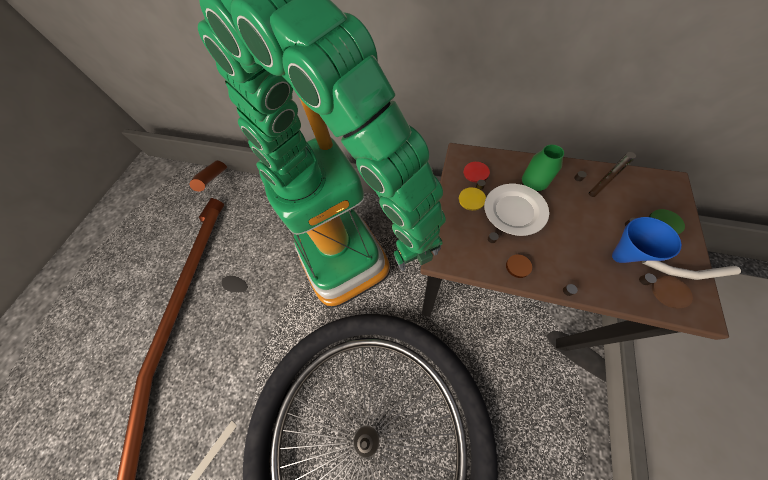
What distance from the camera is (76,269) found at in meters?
1.89

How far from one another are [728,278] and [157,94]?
354.7 cm

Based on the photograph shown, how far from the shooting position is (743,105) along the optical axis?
1072 millimetres

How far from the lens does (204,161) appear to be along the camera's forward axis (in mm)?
2167

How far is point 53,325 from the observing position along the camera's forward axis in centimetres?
171.6

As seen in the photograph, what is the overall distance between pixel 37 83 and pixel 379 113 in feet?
8.89

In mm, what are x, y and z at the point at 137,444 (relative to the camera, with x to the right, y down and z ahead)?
(-1206, 1000, 1335)

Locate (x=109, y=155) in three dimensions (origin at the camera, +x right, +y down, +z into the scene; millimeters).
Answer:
(-2173, -669, 2160)

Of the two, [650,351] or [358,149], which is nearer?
[358,149]

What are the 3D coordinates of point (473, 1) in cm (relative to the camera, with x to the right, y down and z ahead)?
(33.0, -88.0, 100.7)

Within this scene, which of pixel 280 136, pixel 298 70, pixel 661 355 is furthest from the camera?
pixel 661 355

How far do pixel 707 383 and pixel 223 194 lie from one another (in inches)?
114.54

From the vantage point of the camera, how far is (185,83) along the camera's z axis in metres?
1.76

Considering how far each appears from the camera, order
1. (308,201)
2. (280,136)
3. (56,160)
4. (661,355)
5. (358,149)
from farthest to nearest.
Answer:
(56,160)
(661,355)
(308,201)
(280,136)
(358,149)

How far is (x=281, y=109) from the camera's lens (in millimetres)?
583

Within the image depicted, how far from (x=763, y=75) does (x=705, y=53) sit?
0.23 m

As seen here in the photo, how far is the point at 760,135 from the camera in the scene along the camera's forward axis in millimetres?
1149

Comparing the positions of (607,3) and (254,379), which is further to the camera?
(254,379)

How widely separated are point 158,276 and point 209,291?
0.41 meters

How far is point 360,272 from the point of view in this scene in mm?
1414

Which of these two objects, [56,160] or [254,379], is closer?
[254,379]

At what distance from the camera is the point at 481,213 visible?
91.5cm

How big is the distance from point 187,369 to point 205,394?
0.618 ft
